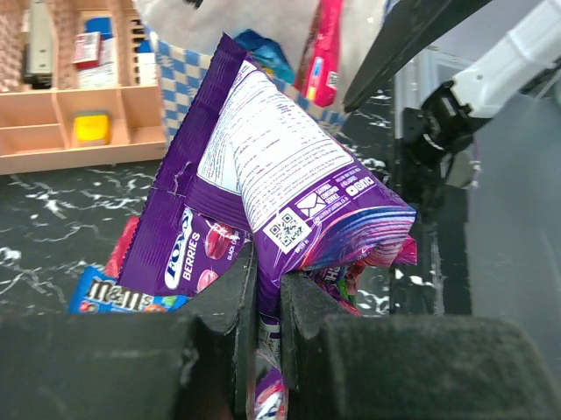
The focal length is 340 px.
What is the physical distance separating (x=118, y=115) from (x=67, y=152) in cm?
8.7

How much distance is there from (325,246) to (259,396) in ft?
1.098

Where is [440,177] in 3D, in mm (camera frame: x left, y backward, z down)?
(-282, -578, -60)

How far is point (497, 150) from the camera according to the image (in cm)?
64.2

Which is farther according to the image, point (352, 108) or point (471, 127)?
point (471, 127)

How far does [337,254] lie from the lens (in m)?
0.115

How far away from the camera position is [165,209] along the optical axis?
0.541 feet

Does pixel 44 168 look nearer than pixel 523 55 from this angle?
No

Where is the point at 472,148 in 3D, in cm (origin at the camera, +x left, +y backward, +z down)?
(-36.7, -63.2, -11.9)

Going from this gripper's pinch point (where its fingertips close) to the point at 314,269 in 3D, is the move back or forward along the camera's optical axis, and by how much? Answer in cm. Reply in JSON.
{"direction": "back", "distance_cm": 3.5}

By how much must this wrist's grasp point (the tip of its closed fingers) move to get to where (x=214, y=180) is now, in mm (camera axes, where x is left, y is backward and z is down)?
(23, 3, -32)

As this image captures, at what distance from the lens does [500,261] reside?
545 mm

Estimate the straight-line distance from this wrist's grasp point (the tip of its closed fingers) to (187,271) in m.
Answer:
0.039

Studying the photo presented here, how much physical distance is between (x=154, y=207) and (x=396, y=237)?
0.112 m

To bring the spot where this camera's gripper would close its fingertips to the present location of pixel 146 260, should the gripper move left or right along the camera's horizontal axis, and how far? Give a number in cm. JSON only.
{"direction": "left", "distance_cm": 6.2}

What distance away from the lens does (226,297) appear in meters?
0.089

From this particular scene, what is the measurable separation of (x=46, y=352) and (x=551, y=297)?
0.691 meters

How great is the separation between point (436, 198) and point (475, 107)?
159mm

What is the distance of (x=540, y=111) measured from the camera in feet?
2.323

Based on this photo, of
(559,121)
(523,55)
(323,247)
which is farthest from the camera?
(559,121)

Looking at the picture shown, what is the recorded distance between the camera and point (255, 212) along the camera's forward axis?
124 millimetres

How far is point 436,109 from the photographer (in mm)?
500

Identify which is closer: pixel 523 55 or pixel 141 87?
pixel 523 55

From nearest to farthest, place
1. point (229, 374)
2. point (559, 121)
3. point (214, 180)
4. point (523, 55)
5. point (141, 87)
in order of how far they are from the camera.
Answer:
point (229, 374), point (214, 180), point (523, 55), point (141, 87), point (559, 121)

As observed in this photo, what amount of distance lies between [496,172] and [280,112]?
0.626 m

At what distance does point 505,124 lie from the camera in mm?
675

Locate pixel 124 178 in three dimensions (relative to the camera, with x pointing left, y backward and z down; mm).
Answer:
(220, -505, -49)
